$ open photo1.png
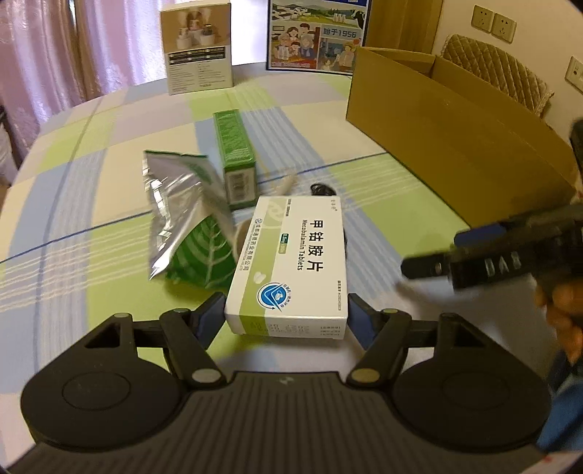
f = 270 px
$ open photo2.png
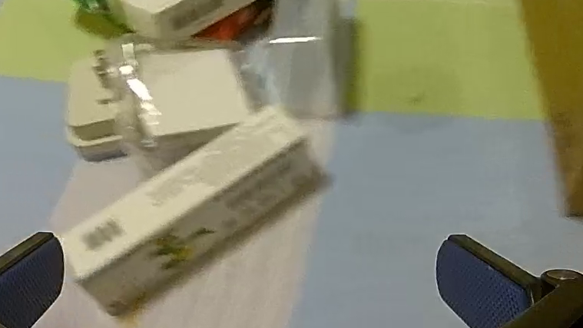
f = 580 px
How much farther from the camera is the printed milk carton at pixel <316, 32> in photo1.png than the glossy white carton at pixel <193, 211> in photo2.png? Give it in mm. 231 millimetres
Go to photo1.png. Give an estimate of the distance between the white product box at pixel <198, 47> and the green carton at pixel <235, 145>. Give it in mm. 316 millimetres
